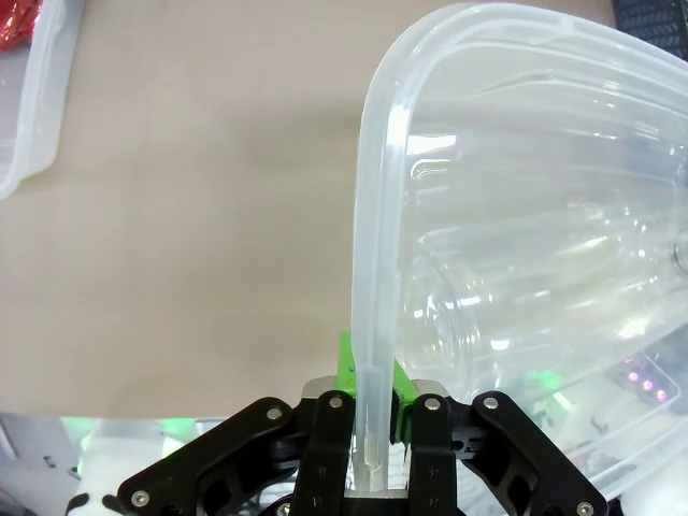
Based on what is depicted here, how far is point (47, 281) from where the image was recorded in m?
0.312

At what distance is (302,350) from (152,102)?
28.3cm

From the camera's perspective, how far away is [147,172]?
314 millimetres

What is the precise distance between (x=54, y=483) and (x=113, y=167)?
1894 mm

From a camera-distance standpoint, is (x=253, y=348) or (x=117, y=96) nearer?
(x=117, y=96)

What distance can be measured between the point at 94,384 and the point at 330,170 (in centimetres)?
33.9

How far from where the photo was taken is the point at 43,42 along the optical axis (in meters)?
0.250

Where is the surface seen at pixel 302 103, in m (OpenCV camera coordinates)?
(-0.037, -0.144, 0.329)

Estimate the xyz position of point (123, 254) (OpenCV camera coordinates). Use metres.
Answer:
(-0.208, -0.009, 0.326)

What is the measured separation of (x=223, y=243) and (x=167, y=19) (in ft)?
0.718

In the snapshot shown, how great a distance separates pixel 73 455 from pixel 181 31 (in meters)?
1.754

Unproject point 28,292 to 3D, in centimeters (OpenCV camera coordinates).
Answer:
(-32.8, 3.1, 30.9)

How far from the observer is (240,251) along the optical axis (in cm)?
35.2

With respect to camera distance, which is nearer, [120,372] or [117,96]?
[117,96]

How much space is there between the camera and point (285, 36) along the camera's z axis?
0.308 meters

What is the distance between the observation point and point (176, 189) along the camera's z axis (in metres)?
0.324

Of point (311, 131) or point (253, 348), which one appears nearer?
point (311, 131)

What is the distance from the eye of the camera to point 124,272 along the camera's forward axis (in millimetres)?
331

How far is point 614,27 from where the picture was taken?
37.3 centimetres

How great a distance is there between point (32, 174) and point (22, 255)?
8.3cm

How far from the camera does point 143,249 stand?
0.330 m
